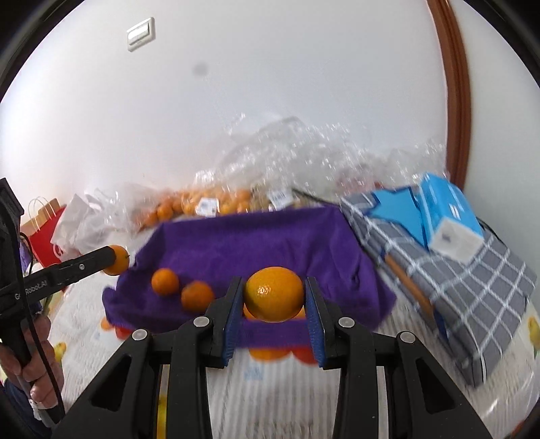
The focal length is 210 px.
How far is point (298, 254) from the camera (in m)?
0.29
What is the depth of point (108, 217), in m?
0.32
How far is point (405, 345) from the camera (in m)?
0.06
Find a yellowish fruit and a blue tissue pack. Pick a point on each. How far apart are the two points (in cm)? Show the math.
Yellowish fruit: at (274, 291), depth ~ 10.5 cm
Blue tissue pack: at (452, 229), depth ~ 19.5 cm
Offset across the image ~ 23.3 cm
Depth offset = 19.5 - 10.5 = 9.0 cm
Distance = sqrt(offset across the image**2 + depth offset**2) = sqrt(23.3**2 + 9.0**2) = 25.0 cm
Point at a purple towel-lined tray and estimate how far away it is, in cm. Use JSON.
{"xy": [316, 242], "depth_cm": 30.0}
